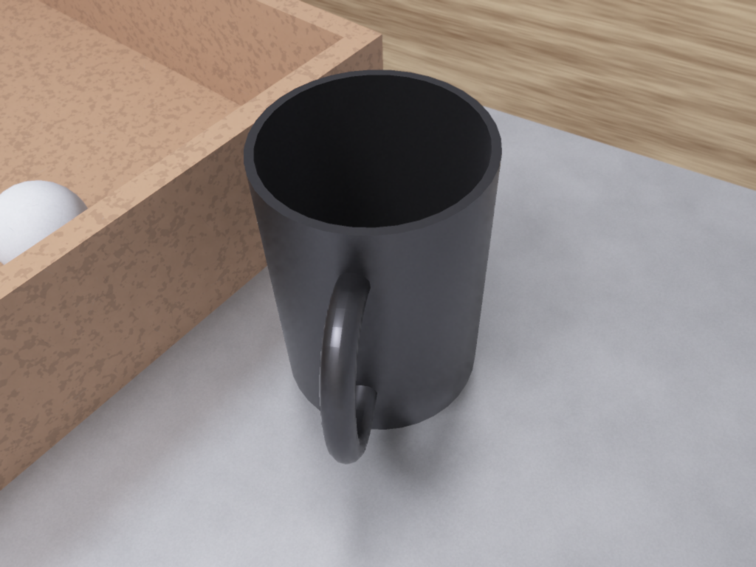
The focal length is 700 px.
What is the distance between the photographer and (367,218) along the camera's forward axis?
284 millimetres

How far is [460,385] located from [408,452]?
0.033 m

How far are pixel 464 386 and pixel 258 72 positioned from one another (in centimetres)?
20.1

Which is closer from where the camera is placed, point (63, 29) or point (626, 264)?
point (626, 264)

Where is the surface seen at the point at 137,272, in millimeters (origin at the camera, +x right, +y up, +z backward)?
(-89, 4, -258)

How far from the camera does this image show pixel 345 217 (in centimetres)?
28.0

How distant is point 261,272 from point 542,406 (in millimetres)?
137

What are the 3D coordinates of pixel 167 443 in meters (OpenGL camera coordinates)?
(-0.080, -0.061, -0.266)

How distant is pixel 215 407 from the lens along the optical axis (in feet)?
0.903

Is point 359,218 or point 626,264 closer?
point 359,218

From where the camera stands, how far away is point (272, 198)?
7.69 inches

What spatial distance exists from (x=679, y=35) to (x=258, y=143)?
1.717 ft

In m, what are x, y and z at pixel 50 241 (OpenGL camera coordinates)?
(-0.109, 0.014, -0.232)

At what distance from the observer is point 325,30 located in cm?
31.2

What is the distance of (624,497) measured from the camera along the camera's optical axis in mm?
247

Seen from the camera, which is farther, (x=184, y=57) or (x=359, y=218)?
(x=184, y=57)

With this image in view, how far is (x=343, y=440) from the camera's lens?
198 mm

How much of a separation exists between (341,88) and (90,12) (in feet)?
0.956

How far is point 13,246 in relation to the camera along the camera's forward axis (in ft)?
0.946

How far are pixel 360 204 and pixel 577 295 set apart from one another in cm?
10.5

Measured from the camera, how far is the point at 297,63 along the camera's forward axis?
1.115 ft

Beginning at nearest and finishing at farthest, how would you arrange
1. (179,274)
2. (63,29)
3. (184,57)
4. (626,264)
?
(179,274)
(626,264)
(184,57)
(63,29)

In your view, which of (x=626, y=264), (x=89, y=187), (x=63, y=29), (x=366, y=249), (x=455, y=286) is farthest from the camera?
(x=63, y=29)
